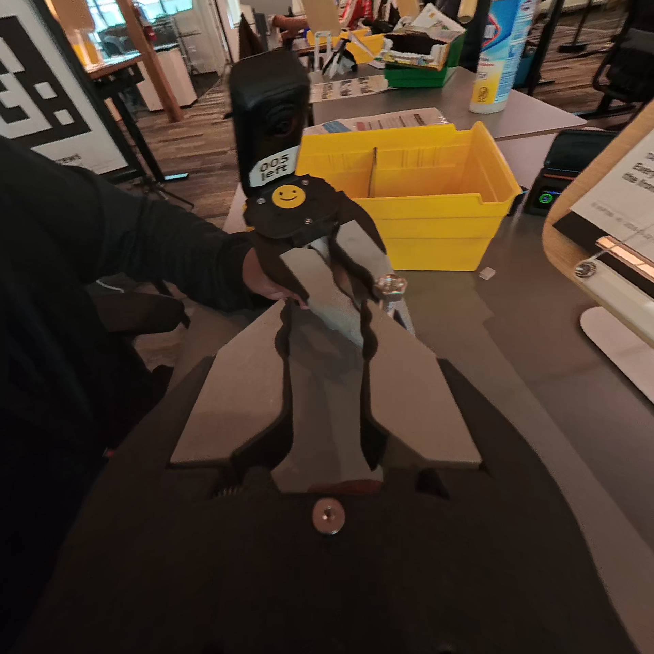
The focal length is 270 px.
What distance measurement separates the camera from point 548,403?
9.03 inches

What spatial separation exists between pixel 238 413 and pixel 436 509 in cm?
5.1

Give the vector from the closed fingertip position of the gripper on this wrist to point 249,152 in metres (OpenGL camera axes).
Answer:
(-0.050, 0.099, -0.025)

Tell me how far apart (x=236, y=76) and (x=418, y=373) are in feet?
0.56

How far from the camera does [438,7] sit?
1668 millimetres

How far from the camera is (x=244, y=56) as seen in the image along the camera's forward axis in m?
2.10

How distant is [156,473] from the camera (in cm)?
6.0

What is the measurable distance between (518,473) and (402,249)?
0.30 metres

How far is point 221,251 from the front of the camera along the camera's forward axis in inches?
12.65

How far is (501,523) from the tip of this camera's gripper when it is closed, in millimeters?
118

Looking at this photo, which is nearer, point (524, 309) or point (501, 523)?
point (501, 523)

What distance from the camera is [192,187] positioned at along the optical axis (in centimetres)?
255.9

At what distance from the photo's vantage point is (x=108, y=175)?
0.58 m

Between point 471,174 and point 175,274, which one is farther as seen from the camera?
point 471,174

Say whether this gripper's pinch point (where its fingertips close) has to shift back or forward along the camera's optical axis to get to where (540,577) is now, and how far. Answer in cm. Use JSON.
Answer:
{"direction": "back", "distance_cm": 11.0}

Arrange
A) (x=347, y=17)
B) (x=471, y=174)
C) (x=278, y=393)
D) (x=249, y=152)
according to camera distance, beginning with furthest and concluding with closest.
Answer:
(x=347, y=17) → (x=471, y=174) → (x=249, y=152) → (x=278, y=393)

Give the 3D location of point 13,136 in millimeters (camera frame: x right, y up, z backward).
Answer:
(-554, 337, -486)

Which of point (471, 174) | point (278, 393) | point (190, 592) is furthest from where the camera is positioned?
point (471, 174)

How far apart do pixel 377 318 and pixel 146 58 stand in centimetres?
549.8

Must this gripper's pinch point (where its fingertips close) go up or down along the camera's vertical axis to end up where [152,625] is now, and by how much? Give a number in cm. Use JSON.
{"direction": "down", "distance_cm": 5.5}

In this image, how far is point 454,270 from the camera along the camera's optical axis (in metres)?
0.34

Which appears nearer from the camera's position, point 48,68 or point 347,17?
point 48,68

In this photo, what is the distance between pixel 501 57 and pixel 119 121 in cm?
439.7

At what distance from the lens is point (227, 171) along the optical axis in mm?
2711

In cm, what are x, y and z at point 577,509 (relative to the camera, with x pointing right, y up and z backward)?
(16.8, -12.2, -18.4)

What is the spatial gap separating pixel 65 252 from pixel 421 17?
1414 mm

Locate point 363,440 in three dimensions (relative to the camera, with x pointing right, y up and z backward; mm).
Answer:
(11, -34, -83)
